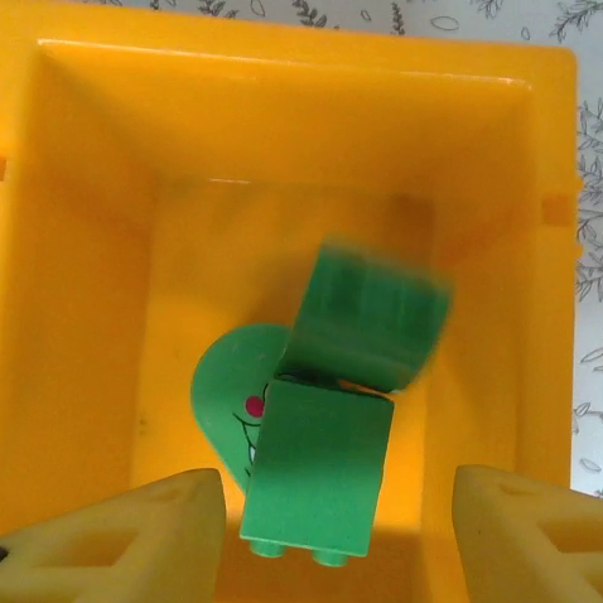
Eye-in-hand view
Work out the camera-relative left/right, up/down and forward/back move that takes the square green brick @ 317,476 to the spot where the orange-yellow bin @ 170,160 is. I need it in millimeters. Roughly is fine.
left 47 mm, up 86 mm, forward 38 mm
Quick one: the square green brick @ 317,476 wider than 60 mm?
no
